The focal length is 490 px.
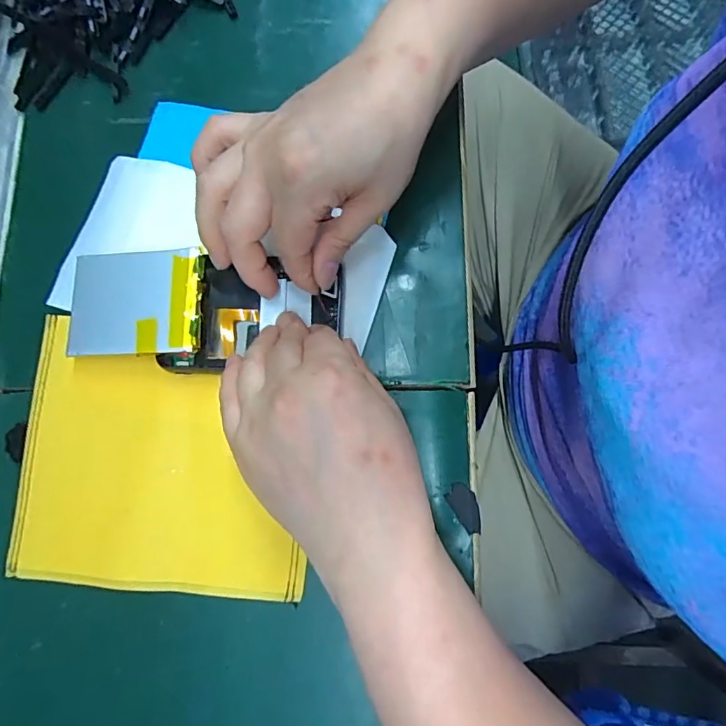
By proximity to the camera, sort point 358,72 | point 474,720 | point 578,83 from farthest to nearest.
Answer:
point 578,83, point 358,72, point 474,720

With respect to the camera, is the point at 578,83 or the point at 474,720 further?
the point at 578,83

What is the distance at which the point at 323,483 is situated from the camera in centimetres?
20.1

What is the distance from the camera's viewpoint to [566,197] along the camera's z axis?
1.532 feet

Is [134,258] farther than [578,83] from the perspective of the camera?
No

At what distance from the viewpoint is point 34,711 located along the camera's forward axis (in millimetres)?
272

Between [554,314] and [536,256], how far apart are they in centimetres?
14.6

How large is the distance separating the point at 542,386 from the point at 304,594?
218 millimetres

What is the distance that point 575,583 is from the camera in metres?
0.405

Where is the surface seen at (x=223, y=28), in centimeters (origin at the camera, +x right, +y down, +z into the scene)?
(-9.8, -23.6, 34.3)

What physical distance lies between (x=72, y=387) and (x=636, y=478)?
0.312m

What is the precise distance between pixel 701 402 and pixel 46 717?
1.235 feet

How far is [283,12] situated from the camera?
1.120 ft

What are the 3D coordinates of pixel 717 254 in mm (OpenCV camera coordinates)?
(152, -47, 208)

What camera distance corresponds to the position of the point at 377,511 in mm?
200

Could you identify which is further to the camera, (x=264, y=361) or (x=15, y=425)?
(x=15, y=425)

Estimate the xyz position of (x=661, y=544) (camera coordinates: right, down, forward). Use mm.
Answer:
(138, 84, 225)

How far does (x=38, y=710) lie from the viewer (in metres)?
0.272

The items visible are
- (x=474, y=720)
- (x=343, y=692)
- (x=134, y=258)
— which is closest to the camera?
(x=474, y=720)

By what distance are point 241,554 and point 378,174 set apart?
217 millimetres

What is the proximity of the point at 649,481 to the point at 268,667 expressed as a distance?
219mm

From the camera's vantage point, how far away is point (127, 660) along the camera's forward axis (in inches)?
10.70

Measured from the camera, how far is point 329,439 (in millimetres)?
203
